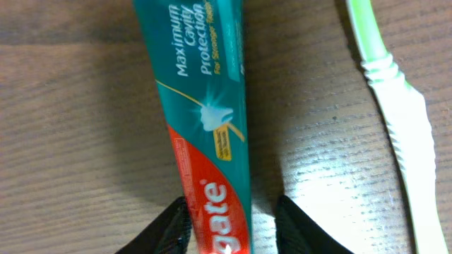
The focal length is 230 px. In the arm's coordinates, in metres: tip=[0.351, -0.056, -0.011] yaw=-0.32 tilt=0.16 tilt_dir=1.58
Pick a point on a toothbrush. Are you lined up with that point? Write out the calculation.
Toothbrush: at (400, 99)
Going straight down, the gripper lands at: (225, 208)
Error right in the image ≈ 0.057 m
Error up in the image ≈ 0.047 m
Image right, in the arm's axes = (cos(yaw), sin(yaw)) = (cos(-0.32), sin(-0.32)) = (0.949, -0.315)
Image up, in the arm's axes = (-sin(yaw), cos(yaw)) = (0.315, 0.949)
Move = error right × image right + error up × image up = 0.057 × (0.949, -0.315) + 0.047 × (0.315, 0.949) = (0.069, 0.027) m
Target = tip + move = (0.351, -0.056) + (0.069, 0.027) = (0.420, -0.029) m
Length of the move = √(0.069² + 0.027²) = 0.074 m
Lined up (within 0.02 m)? 0.074 ≥ 0.02, so no
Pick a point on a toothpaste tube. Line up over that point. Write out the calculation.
Toothpaste tube: at (192, 27)
Going straight down, the gripper lands at: (225, 208)
Error right in the image ≈ -0.007 m
Error up in the image ≈ 0.067 m
Image right, in the arm's axes = (cos(yaw), sin(yaw)) = (cos(-0.32), sin(-0.32)) = (0.949, -0.315)
Image up, in the arm's axes = (-sin(yaw), cos(yaw)) = (0.315, 0.949)
Move = error right × image right + error up × image up = -0.007 × (0.949, -0.315) + 0.067 × (0.315, 0.949) = (0.014, 0.066) m
Target = tip + move = (0.351, -0.056) + (0.014, 0.066) = (0.365, 0.010) m
Length of the move = √(0.014² + 0.066²) = 0.067 m
Already lined up (within 0.02 m)? 0.067 ≥ 0.02, so no
